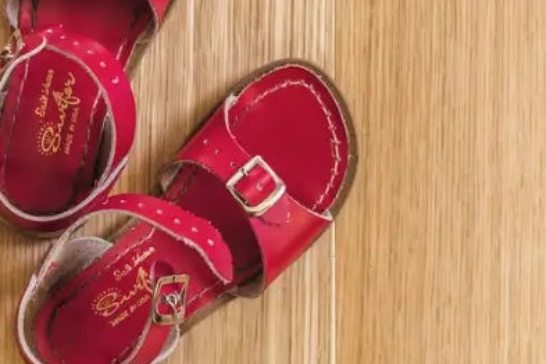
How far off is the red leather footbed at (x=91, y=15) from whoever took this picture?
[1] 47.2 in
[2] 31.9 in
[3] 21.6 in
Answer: [2] 31.9 in
